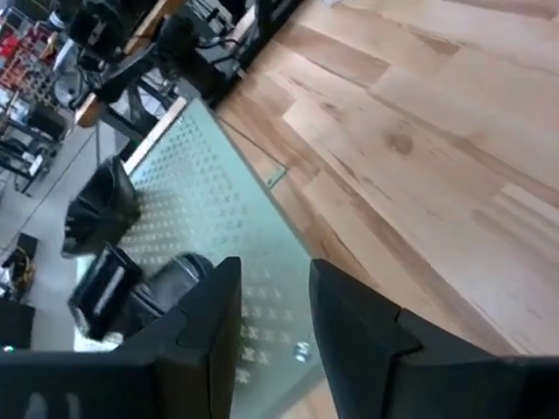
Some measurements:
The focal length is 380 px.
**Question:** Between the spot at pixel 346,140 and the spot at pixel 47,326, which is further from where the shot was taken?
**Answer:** The spot at pixel 47,326 is more distant.

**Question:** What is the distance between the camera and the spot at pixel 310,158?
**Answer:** Estimated at 50.4 cm.

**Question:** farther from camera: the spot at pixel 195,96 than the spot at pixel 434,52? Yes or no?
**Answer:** yes

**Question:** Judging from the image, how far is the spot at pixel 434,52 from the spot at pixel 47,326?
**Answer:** I get 341.2 cm.

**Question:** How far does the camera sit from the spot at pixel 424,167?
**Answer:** 38.2 cm.

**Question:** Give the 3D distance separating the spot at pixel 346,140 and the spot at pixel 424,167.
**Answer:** Close to 11.8 cm.

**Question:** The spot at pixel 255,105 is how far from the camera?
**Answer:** I'd say 66.5 cm.

